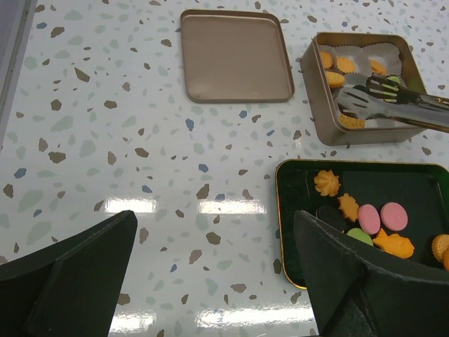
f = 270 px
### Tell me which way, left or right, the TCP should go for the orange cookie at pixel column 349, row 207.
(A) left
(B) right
(B)

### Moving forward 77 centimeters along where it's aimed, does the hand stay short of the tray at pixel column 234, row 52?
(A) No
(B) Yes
(A)

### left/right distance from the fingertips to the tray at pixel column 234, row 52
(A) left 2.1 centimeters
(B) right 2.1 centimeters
(B)

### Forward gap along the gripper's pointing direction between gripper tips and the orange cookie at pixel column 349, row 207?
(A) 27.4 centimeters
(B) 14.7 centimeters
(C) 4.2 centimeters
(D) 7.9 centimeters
(B)

